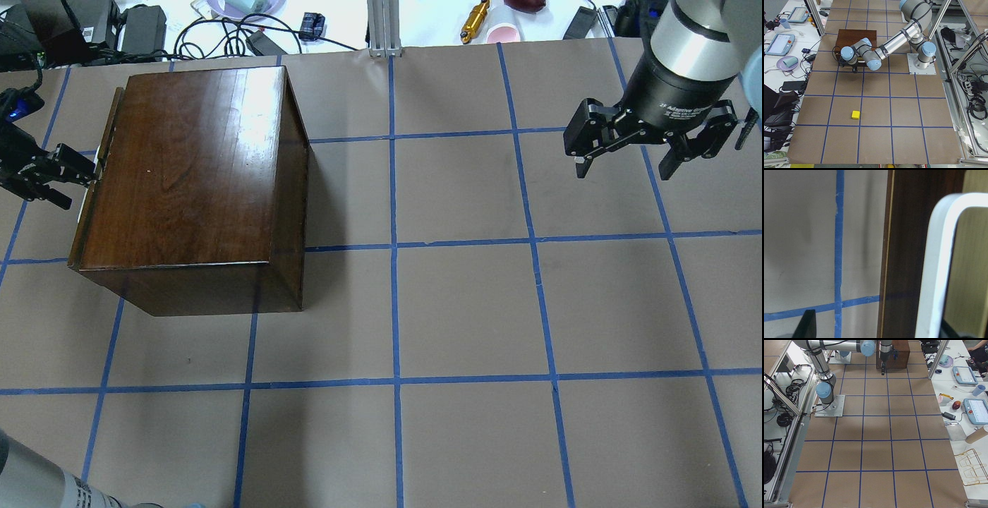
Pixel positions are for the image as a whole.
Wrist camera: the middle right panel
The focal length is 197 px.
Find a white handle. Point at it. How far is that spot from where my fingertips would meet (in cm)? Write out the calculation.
Where the fingertips would meet: pixel (868, 315), depth ≈ 16.0 cm
White handle: pixel (937, 269), depth ≈ 12.9 cm
Forward = object depth - fingertip depth = 12.9 - 16.0 = -3.1 cm
Right of the fingertips ≈ 4.2 cm
Down from the fingertips ≈ -4.1 cm
Distance = sqrt(forward^2 + right^2 + down^2) = sqrt((-3.1)^2 + 4.2^2 + (-4.1)^2) = 6.6 cm
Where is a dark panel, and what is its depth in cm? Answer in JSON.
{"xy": [907, 226], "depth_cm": 22.6}
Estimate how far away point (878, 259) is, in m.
0.278
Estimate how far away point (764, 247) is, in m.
0.222
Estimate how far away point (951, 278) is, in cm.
15.4
